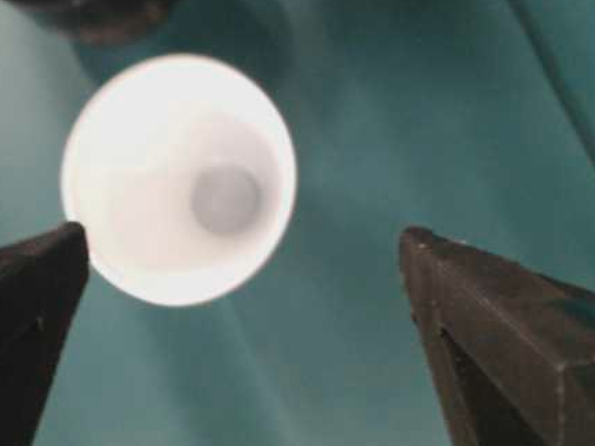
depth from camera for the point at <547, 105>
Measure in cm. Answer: Around 33.5 cm.
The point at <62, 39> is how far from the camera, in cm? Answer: Around 36.9 cm.
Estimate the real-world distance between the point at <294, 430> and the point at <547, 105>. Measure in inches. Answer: Around 6.3 in.
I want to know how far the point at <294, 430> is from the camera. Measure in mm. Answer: Around 336 mm.
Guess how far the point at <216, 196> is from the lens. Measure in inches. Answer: Around 13.8 in.
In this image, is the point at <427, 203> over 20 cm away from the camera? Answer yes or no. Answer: Yes.
